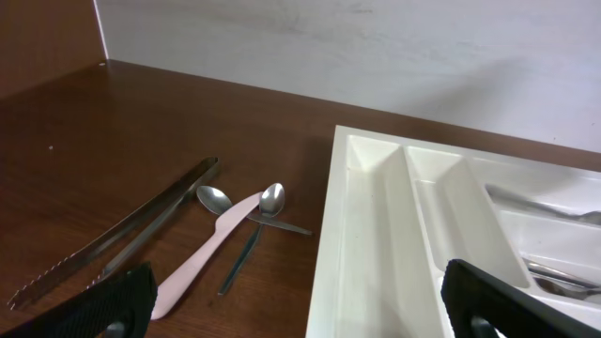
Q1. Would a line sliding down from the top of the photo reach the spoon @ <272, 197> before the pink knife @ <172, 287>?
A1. yes

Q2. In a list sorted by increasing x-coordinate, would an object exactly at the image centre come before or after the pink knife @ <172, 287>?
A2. after

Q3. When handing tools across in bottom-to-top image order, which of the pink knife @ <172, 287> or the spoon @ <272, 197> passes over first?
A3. the pink knife

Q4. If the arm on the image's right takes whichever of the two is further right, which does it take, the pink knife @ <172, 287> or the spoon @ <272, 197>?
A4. the spoon

